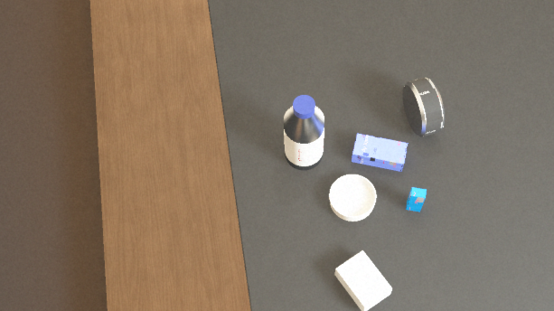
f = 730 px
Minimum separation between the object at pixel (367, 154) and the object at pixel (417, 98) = 2.1 cm
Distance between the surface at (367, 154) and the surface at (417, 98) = 10.8 cm
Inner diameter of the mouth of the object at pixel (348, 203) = 6.5 cm
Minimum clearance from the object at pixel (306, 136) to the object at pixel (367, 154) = 4.4 cm
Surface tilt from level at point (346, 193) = 0°
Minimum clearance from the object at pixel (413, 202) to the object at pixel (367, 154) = 4.8 cm
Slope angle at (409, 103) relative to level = 90°
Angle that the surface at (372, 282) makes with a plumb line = 90°
